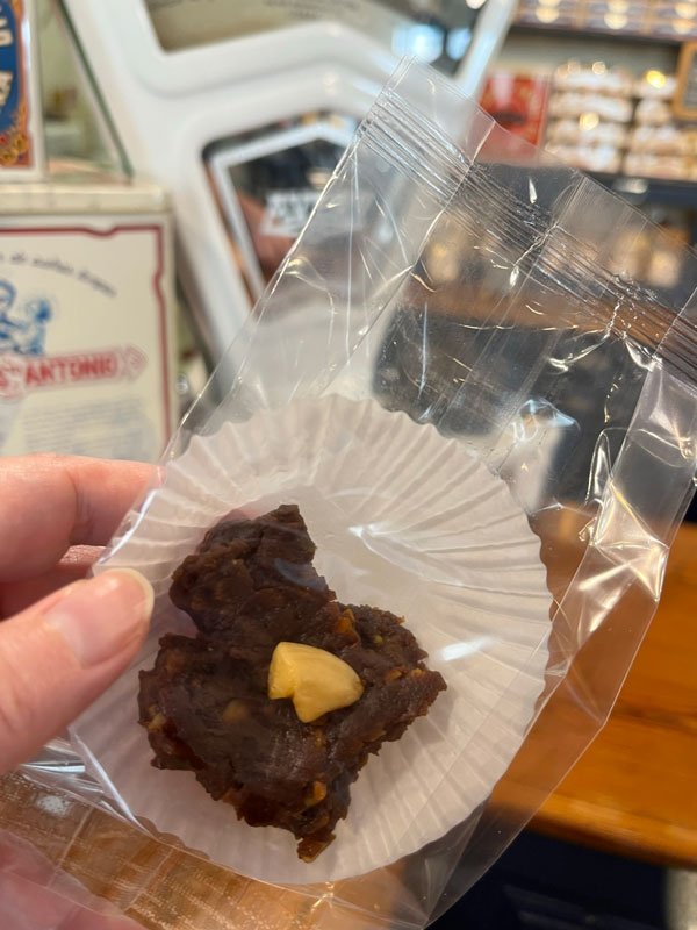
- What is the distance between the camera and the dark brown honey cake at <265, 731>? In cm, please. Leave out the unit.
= 17
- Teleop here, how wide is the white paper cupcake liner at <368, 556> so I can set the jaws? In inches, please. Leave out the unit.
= 3
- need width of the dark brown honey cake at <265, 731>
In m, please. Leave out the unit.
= 0.05
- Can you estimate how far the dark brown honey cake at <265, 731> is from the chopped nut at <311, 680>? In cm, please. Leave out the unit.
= 1
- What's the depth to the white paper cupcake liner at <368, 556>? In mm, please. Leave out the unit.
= 193
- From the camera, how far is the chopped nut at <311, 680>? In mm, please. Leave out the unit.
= 169
